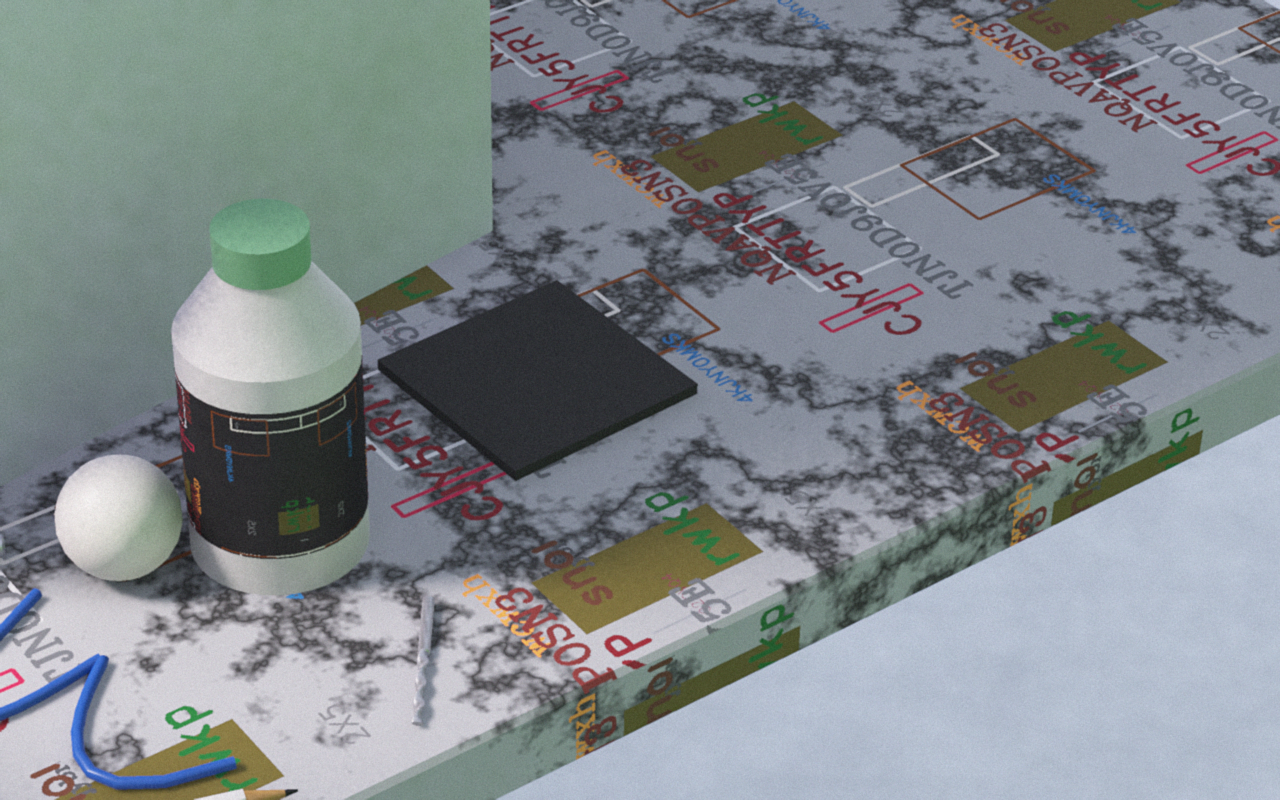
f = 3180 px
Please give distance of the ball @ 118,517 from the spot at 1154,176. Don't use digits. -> forty-four centimetres
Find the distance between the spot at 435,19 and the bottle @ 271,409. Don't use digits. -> twenty centimetres
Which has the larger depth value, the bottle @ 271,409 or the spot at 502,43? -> the spot at 502,43
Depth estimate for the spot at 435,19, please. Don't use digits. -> one hundred ten centimetres
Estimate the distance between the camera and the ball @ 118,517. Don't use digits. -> ninety-nine centimetres
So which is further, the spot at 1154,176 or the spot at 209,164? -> the spot at 1154,176
